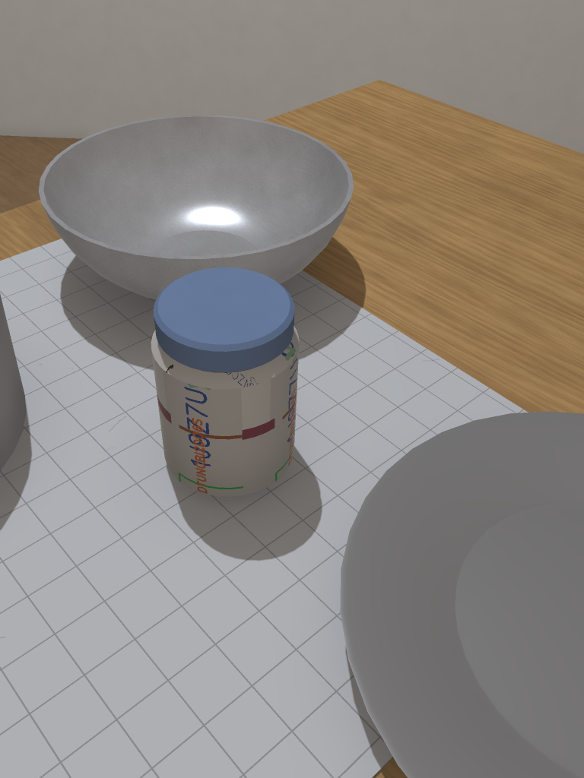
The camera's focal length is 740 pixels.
The jar — how long is it?

about 10.7cm

Find the distance between the bowl at pixel (195, 199) and the camera.

about 55.2cm

Teleop here, how wide is the jar so I can set the jaws?

about 6.3cm

Quick check: how far is the bowl at pixel (195, 199) from the jar at pixel (226, 379)?

about 28.3cm

How far back from the lens is the jar?

about 30.8cm

